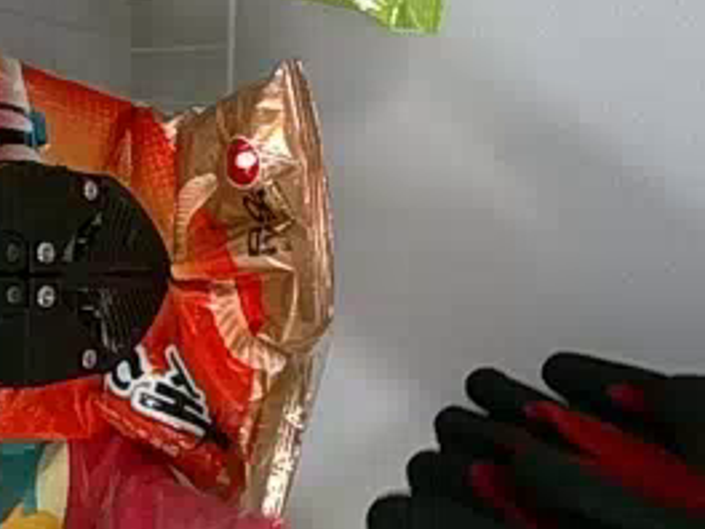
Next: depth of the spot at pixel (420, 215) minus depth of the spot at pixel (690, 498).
0.116m.
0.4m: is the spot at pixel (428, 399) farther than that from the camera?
No.
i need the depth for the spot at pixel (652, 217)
0.212m.
